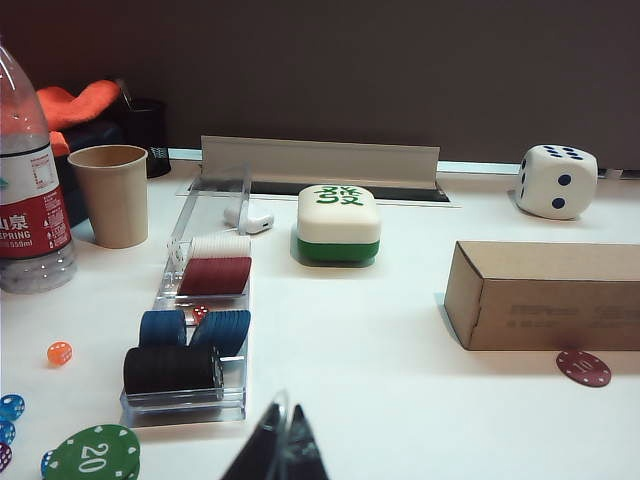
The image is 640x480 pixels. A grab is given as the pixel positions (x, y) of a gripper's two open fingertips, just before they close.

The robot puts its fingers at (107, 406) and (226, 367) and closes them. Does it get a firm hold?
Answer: Yes

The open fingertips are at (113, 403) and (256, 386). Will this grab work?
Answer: Yes

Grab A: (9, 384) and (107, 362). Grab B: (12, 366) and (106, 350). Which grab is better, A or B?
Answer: B

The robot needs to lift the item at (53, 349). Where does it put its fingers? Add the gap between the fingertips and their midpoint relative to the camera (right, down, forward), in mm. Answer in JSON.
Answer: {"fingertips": [[30, 385], [87, 332]], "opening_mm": 58, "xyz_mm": [-195, 85, 333]}

